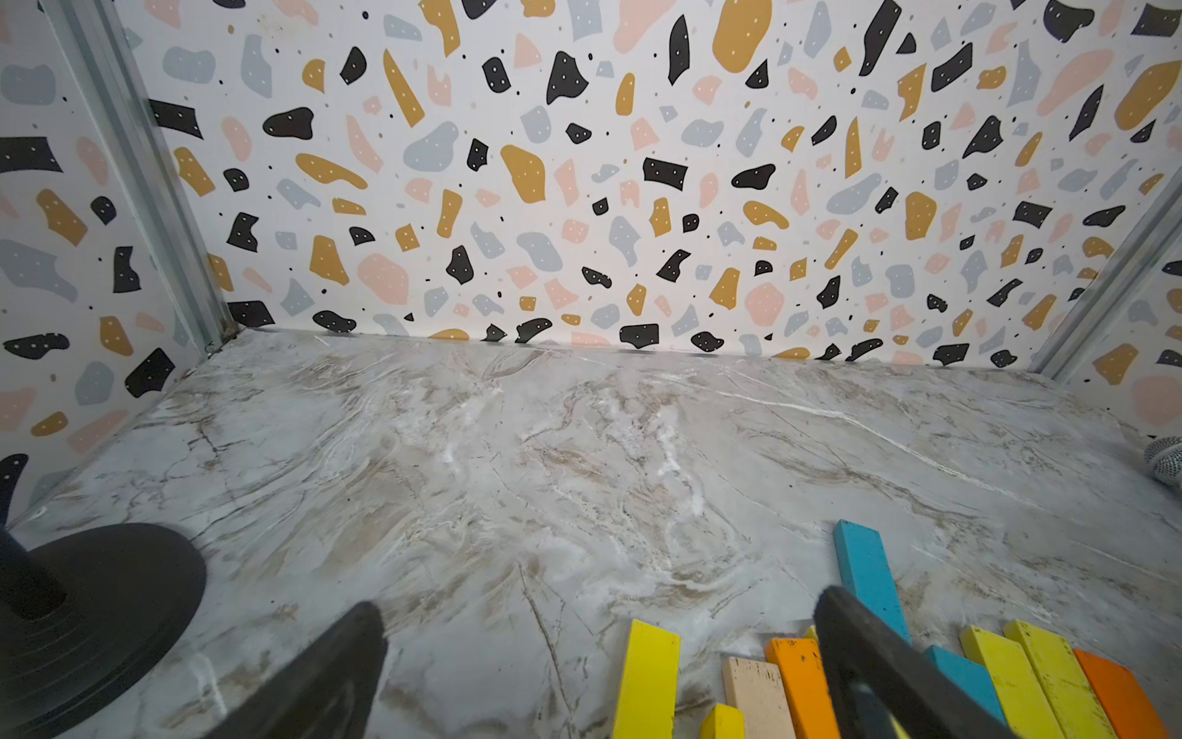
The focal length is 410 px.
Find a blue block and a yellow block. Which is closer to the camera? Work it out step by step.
Blue block: at (868, 581), depth ~ 29.2 cm
Yellow block: at (646, 704), depth ~ 21.6 cm
Compare the depths: 21.6 < 29.2
Closer to the camera: yellow block
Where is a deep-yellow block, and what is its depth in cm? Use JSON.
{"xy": [991, 650], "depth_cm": 26.5}
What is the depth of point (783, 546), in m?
0.325
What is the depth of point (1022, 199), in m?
0.534
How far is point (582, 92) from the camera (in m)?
0.429
